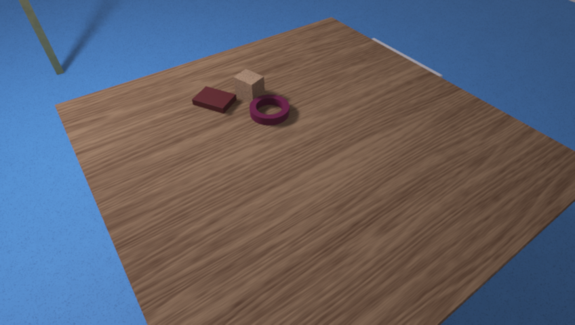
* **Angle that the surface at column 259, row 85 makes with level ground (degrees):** 90
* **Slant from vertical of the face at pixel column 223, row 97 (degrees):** 90
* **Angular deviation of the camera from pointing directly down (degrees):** 44
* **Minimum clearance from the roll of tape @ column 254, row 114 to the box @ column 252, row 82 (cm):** 0.6
